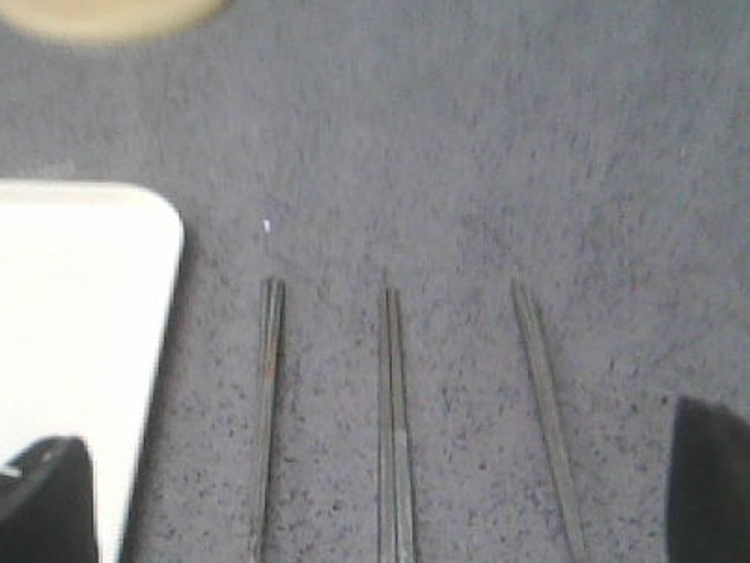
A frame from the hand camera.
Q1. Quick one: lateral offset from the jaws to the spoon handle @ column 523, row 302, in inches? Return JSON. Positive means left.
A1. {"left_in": -2.3}

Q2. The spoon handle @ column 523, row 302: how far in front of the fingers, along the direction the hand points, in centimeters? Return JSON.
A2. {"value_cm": 25.8}

